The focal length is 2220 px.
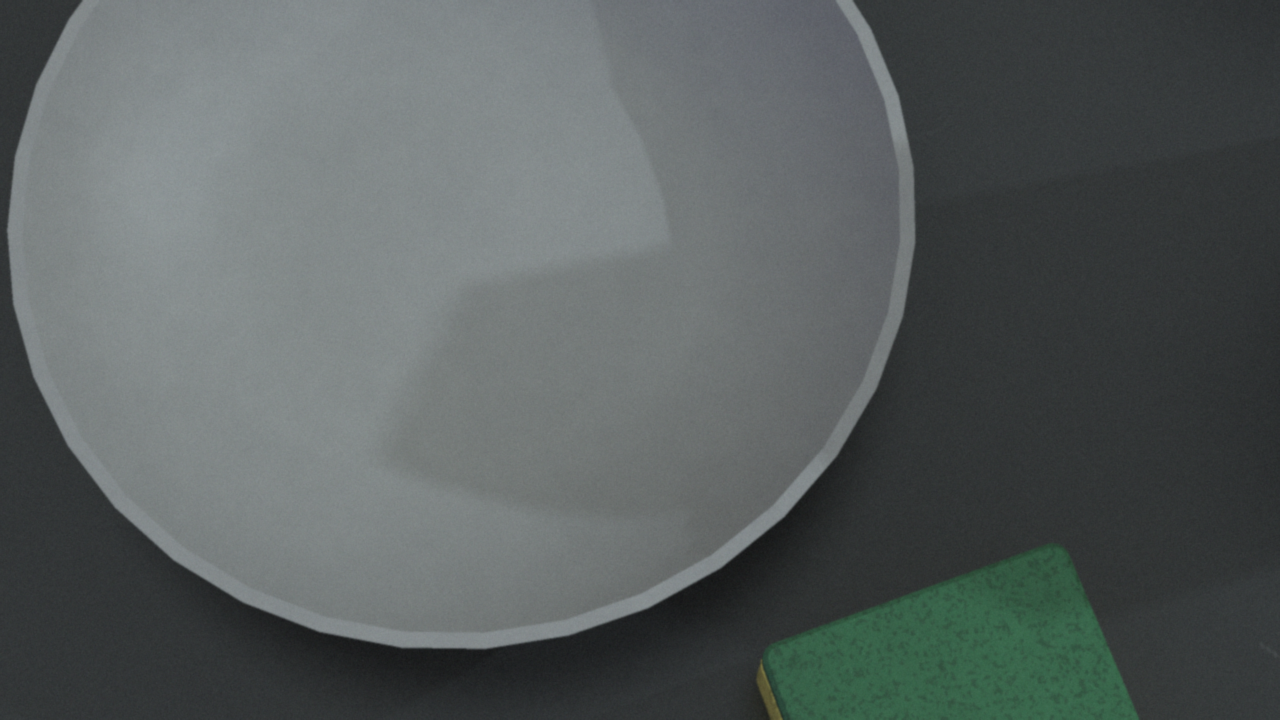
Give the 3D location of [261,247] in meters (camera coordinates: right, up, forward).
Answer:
(-0.082, 0.024, 0.481)

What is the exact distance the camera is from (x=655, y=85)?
0.489 meters

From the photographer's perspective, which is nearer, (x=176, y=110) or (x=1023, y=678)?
(x=1023, y=678)

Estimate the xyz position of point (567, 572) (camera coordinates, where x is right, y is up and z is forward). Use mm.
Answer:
(-14, -42, 443)

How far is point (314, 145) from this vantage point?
0.488 m

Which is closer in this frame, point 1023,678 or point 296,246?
point 1023,678

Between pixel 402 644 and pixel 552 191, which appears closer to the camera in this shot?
pixel 402 644

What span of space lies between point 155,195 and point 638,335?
107 mm

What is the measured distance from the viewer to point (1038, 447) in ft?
1.549

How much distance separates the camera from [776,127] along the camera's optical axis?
0.477 m

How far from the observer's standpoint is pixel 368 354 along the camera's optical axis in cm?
47.4

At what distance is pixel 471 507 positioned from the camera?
461 millimetres

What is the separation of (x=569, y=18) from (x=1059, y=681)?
0.180 meters

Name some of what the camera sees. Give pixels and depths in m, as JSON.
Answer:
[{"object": "bowl", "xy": [460, 291], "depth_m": 0.479}]

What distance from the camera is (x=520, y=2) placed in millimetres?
493

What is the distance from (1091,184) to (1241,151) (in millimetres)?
34

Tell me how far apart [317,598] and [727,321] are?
10.6 centimetres

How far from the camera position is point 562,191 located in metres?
0.485
